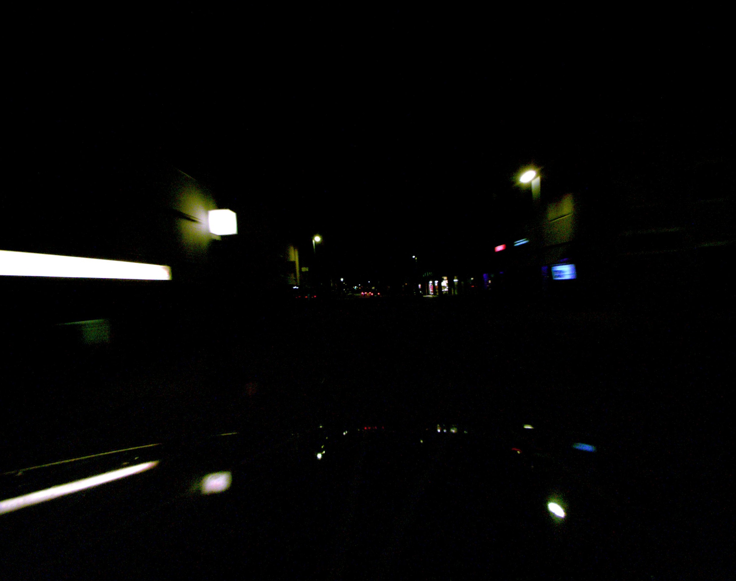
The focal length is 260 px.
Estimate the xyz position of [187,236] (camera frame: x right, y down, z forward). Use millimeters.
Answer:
(-5732, -1785, 8158)

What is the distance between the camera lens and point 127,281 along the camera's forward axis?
237 inches

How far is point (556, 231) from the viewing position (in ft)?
40.5

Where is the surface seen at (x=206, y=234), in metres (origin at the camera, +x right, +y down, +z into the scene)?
(-5.73, -2.07, 9.09)

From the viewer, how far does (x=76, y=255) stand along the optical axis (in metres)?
2.01

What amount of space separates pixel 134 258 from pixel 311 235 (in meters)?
25.4

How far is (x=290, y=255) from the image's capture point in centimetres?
1971

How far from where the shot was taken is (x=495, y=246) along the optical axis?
18753 millimetres

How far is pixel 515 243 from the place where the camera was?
51.4ft

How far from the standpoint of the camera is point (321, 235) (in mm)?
46472

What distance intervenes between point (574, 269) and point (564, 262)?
1019 millimetres

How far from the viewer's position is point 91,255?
6.90 feet

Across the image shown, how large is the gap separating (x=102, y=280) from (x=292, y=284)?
14098 millimetres

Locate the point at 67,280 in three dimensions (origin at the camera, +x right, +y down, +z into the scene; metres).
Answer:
(-5.66, -0.24, 4.84)

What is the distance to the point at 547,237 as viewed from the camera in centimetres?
1299
